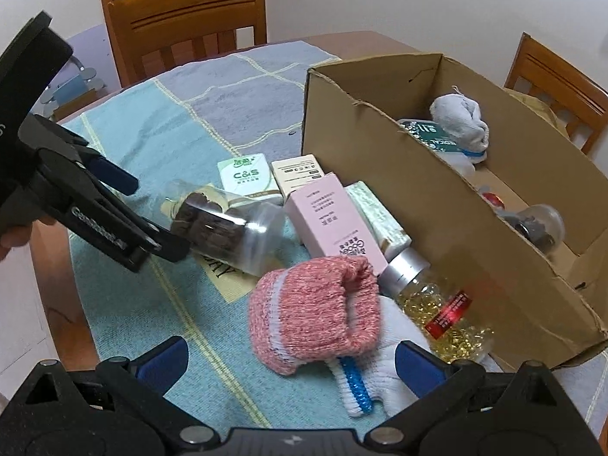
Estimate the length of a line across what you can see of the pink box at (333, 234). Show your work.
Physical span: about 4.4 cm
Edge pixels: (308, 250), (362, 217)
Span in pixels = sqrt((362 - 308)^2 + (250 - 217)^2) = 63 px
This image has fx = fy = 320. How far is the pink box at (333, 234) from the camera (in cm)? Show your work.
Depth = focal length * physical span / span in pixels = 320 * 4.4 / 63 = 22.3 cm
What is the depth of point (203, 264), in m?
0.246
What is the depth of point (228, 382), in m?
0.199
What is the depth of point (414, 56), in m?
0.277
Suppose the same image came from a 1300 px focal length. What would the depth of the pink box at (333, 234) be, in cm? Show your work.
Depth = focal length * physical span / span in pixels = 1300 * 4.4 / 63 = 90.8 cm
